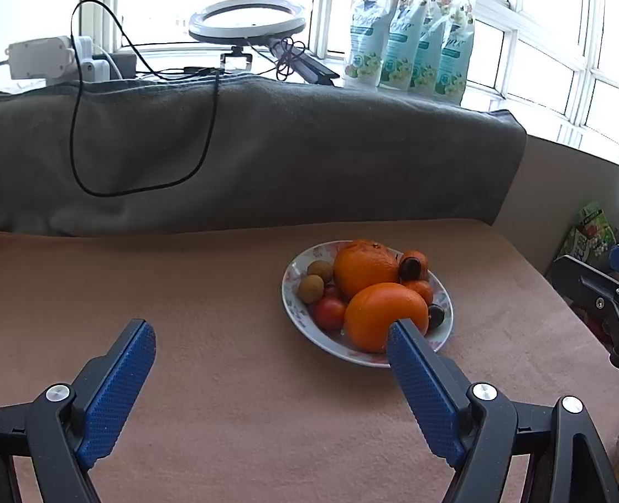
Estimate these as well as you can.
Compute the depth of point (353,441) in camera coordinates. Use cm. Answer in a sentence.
I'd estimate 23.7 centimetres.
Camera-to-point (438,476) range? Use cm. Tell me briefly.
Close to 21.2 centimetres.
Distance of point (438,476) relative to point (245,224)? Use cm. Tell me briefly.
34.7 centimetres or so.
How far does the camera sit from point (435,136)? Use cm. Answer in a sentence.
The camera is 42.9 centimetres from point (435,136).
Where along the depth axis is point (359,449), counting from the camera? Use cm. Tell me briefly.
About 23.1 centimetres from the camera.
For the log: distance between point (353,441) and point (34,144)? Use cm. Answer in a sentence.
It comes to 45.0 centimetres.
